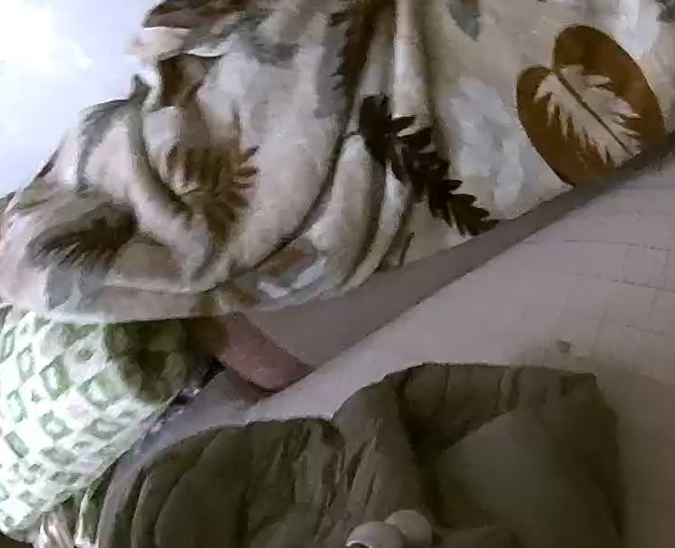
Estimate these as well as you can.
So how far away from us is the spot at pixel <510, 329> in this picture? Answer in mm.
Maybe 419 mm.

Range to the spot at pixel <499, 157>? Answer in mm.
Somewhere near 433 mm.

For the log: distance between the spot at pixel <31, 242> and the spot at pixel <549, 129>? Answer in mm.
Roughly 499 mm in a straight line.

How far away does the spot at pixel <571, 49> sit from the point where this was shot? Answer in mm.
About 379 mm from the camera.

The spot at pixel <31, 242>: less than 1200 mm from camera?
yes

Which is the closer of the two, the spot at pixel <549, 129> or the spot at pixel <216, 354>?
The spot at pixel <549, 129> is closer.

Distance of the spot at pixel <512, 66> from the lens? Answer in mm.
Approximately 403 mm.

